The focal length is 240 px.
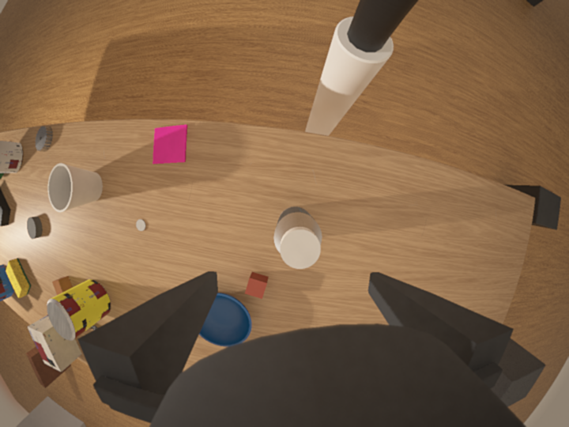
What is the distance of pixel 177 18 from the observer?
2.726ft

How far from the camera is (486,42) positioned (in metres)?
0.799

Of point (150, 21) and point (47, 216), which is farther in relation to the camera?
point (150, 21)

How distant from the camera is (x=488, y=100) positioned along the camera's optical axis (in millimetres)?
844

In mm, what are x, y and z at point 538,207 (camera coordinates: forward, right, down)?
(591, 1057, -25)

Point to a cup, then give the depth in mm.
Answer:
(81, 187), 258 mm

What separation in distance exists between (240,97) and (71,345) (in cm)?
99.4

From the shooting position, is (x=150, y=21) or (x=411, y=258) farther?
(x=150, y=21)

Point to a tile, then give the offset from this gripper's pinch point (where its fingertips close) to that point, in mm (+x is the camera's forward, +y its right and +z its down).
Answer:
(170,144), offset (161, -168, -141)

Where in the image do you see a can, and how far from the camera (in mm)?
[78,308], 253 mm

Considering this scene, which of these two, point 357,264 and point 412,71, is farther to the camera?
point 412,71

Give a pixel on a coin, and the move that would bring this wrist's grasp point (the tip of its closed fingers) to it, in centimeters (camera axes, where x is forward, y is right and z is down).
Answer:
(141, 224), offset (17.5, -22.3, -2.6)

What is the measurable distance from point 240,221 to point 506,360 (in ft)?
4.643

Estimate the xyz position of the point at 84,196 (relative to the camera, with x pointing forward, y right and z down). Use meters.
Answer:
(0.271, -0.299, -0.025)

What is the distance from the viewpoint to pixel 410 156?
0.995ft

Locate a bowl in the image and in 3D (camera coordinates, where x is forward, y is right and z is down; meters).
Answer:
(227, 322), at (0.328, -0.086, 0.164)

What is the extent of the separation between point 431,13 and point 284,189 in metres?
1.412

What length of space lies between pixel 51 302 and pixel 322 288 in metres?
0.422

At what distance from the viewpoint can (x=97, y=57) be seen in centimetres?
84.8

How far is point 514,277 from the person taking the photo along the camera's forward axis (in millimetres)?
321

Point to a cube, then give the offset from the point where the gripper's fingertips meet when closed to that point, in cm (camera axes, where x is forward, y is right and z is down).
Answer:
(256, 285), offset (15.8, -4.3, 5.0)

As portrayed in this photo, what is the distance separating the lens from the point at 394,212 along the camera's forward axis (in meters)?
0.312

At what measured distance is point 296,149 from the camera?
30.5 centimetres
